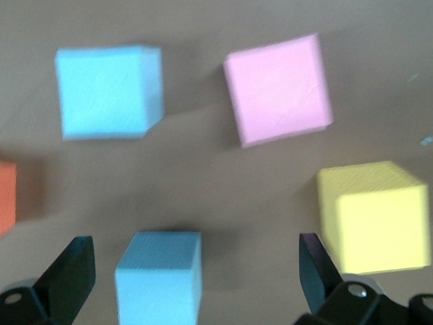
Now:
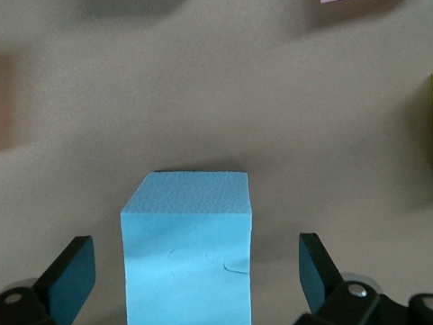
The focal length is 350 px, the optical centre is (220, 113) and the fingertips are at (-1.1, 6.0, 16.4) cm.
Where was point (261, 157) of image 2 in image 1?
[208, 221]
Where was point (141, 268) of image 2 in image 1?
[128, 303]
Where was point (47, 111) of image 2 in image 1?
[67, 193]
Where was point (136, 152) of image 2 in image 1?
[127, 218]
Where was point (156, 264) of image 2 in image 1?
[136, 300]
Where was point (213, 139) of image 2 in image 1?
[177, 211]
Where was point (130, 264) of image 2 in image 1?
[121, 302]
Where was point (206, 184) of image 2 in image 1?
[171, 243]
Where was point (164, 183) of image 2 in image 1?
[144, 243]
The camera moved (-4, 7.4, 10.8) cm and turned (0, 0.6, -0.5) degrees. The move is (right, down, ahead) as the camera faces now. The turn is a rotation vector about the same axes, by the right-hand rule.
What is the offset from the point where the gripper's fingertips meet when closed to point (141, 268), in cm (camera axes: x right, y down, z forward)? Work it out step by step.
Same point in image 1: (128, 303)
Lens distortion: small
Corrected for the turn = (128, 303) rotated by (0, -0.6, 0.5) degrees = (122, 303)
Disparity in y = 303 - 268 = 35 px
Pixels from centre = 303 - 113 = 190 px
Depth = (focal length * move down - pixels from centre * move ahead) / disparity = (350 * 7.4 - 190 * 10.8) / 35 = (2590 - 2052) / 35 = 538 / 35 = 15.4 cm
Right of the camera = (x - centre x) * depth / focal length = (141 - 220) * 15.4 / 350 = -3.5 cm
Down from the camera = (y - centre y) * depth / focal length = (268 - 113) * 15.4 / 350 = 6.8 cm
From the fingertips = (right, down, depth) - fingertips = (-3.5, 6.8, 15.4) - (-1.1, 6.0, 16.4) = (-2.4, 0.8, -1.0) cm
Between the fingers? maybe
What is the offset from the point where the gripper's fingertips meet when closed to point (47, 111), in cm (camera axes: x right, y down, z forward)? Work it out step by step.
Same point in image 1: (67, 193)
Lens distortion: small
Corrected for the turn = (67, 193) rotated by (0, -0.6, 0.5) degrees = (62, 192)
Disparity in y = 192 - 111 = 81 px
Pixels from centre = 192 - 113 = 79 px
Depth = (focal length * move down - pixels from centre * move ahead) / disparity = (350 * 7.4 - 79 * 10.8) / 81 = (2590 - 853.2) / 81 = 1736.8 / 81 = 21.4 cm
Right of the camera = (x - centre x) * depth / focal length = (47 - 220) * 21.4 / 350 = -10.6 cm
Down from the camera = (y - centre y) * depth / focal length = (111 - 113) * 21.4 / 350 = -0.1 cm
From the fingertips = (right, down, depth) - fingertips = (-10.6, -0.1, 21.4) - (-1.1, 6.0, 16.4) = (-9.5, -6.1, 5.0) cm
Between the fingers? no
